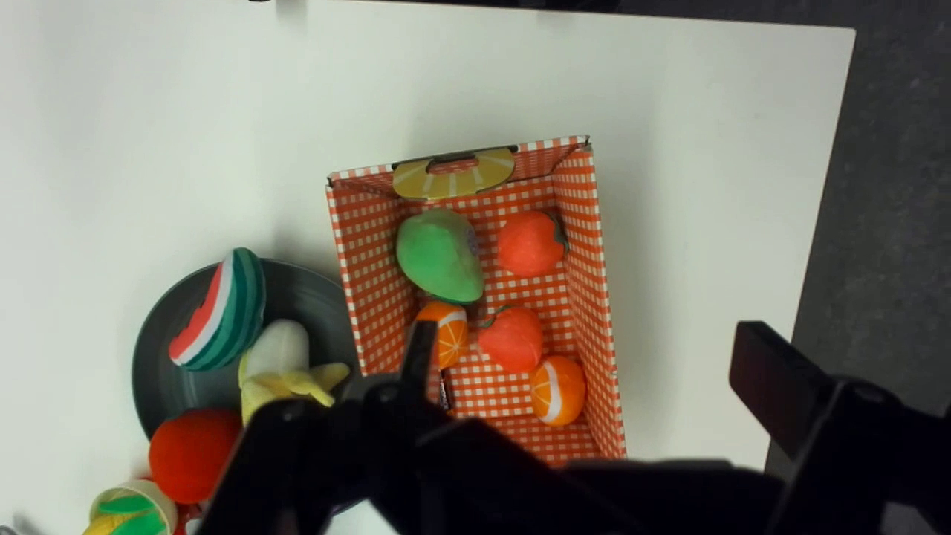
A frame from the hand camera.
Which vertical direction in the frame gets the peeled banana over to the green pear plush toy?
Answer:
Up.
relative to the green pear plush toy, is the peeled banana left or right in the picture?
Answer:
Left.
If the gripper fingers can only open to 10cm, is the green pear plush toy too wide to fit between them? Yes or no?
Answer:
No.
